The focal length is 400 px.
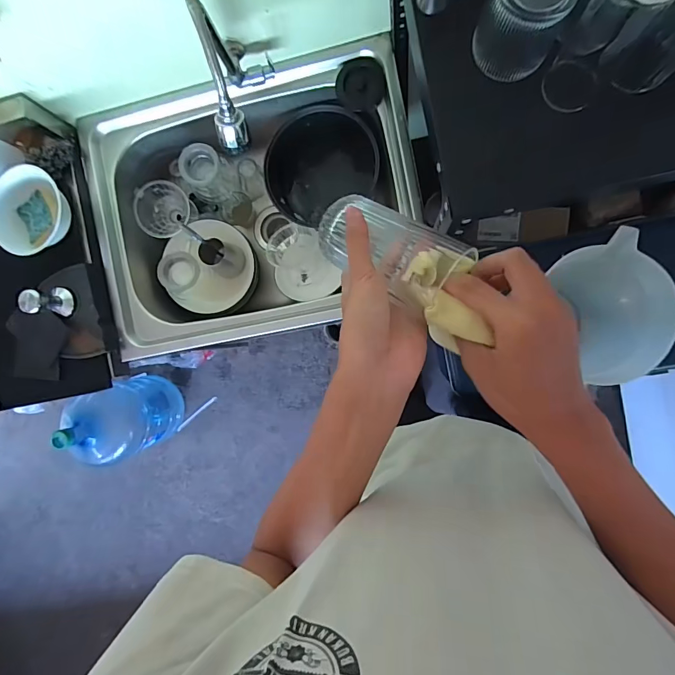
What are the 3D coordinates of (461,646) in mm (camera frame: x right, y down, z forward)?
(66, 164, 212)

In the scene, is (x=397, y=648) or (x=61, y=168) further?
(x=61, y=168)

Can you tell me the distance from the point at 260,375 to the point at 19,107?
3.661 ft

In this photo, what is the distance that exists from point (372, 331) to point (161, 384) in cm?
154.6

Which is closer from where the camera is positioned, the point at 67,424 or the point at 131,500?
the point at 67,424

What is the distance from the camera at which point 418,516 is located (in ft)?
1.08

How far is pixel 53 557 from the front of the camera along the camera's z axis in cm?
189.4

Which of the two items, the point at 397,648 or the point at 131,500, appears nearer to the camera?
the point at 397,648

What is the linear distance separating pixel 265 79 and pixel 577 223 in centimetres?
85.0

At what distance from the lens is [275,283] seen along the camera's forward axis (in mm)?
910

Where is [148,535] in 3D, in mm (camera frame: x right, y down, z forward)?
(-804, 840, 1698)

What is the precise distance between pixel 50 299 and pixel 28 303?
50 mm

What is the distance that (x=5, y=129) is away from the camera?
736mm

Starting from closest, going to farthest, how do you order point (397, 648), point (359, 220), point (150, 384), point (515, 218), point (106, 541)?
point (397, 648)
point (359, 220)
point (515, 218)
point (150, 384)
point (106, 541)

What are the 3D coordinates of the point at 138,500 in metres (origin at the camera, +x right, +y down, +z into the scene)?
(-0.846, 0.693, 1.701)

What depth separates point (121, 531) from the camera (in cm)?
173.9

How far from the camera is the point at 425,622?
0.751 ft

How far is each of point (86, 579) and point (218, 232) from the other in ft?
6.41

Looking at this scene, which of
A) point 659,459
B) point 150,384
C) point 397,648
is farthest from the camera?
point 150,384

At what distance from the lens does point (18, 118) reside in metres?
0.71

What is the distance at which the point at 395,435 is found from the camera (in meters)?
0.52

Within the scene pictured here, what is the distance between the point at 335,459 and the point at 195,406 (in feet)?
4.77

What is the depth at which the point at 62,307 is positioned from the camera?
2.532 feet
